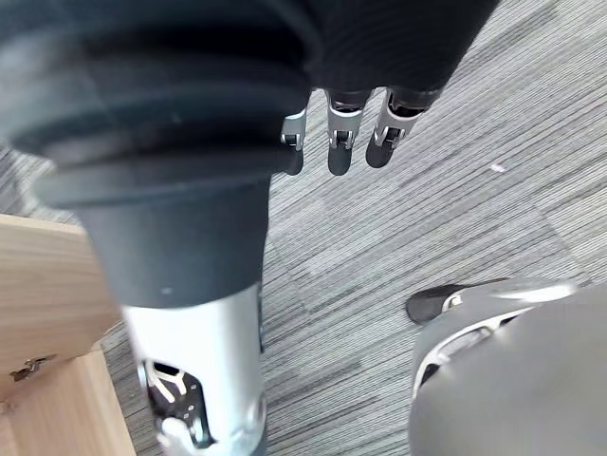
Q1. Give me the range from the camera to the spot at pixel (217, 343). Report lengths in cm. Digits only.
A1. 6.2

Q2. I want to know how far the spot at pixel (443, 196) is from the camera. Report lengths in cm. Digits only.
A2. 55.5

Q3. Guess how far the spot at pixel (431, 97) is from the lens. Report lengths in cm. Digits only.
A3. 10.3

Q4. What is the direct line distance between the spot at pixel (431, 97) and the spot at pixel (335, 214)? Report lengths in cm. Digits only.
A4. 52.0

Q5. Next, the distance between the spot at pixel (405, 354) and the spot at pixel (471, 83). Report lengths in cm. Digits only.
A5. 54.9

